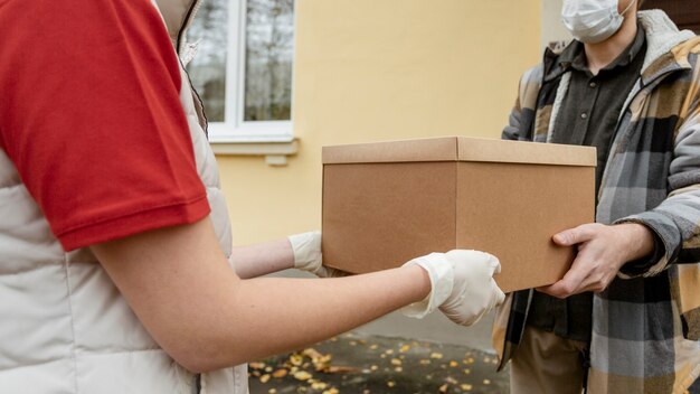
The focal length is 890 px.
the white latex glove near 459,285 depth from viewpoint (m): 0.992
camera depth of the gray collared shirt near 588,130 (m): 1.379
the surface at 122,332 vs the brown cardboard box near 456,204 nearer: surface at 122,332
